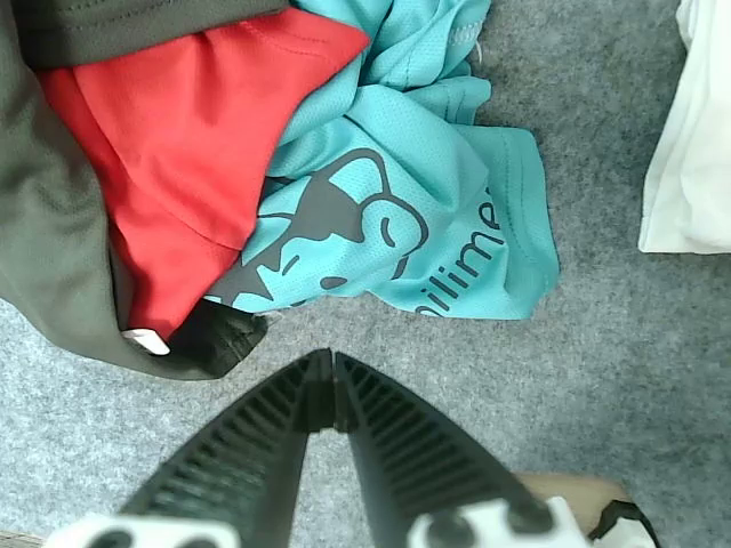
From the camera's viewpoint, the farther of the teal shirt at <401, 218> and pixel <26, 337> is pixel <26, 337>.
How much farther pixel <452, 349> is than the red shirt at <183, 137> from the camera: 2.4 inches.
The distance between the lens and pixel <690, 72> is 7.7 inches.
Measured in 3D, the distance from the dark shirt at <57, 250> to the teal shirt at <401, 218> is 4.8 inches.
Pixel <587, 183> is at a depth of 8.6 inches.
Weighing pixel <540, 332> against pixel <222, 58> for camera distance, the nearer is pixel <222, 58>.
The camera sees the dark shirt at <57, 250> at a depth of 7.1 inches.
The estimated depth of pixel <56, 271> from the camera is 7.2 inches.
